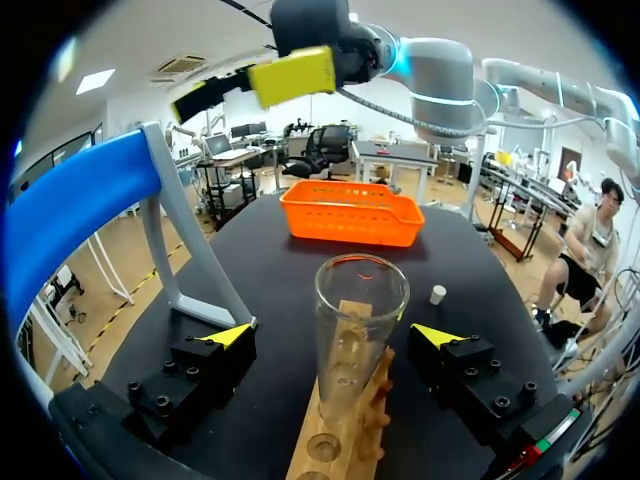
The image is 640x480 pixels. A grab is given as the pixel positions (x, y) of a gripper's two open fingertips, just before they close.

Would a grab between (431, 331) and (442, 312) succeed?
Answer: No

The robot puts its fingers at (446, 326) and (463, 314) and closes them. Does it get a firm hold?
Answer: No

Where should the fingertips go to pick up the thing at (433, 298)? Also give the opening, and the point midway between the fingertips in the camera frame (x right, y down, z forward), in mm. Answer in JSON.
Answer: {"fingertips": [[424, 293], [446, 304]], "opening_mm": 42, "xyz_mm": [166, 78, 300]}

